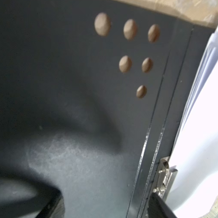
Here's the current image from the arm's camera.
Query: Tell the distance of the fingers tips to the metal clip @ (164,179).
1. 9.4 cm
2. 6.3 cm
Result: 2
